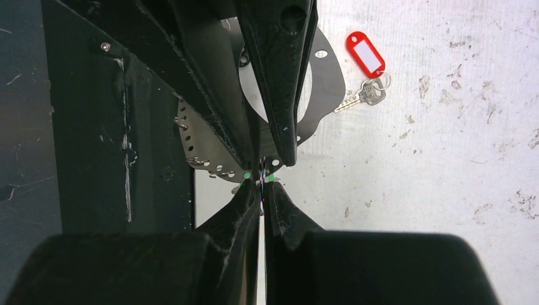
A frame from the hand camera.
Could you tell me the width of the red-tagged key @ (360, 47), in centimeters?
2.1 centimeters
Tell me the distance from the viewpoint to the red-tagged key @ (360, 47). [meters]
0.262 meters
